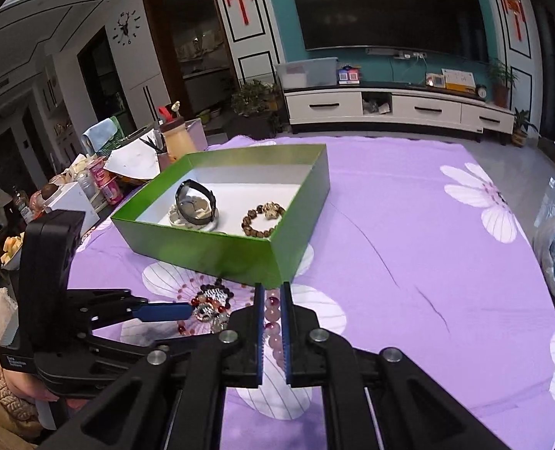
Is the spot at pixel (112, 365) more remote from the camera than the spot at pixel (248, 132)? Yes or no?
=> No.
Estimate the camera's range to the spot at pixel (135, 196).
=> 13 inches.
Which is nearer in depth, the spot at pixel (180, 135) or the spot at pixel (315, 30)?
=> The spot at pixel (180, 135).
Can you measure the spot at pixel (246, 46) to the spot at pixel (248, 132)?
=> 35 inches.
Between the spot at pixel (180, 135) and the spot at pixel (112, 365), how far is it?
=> 20 inches.
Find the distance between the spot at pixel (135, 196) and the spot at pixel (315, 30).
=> 79 inches.
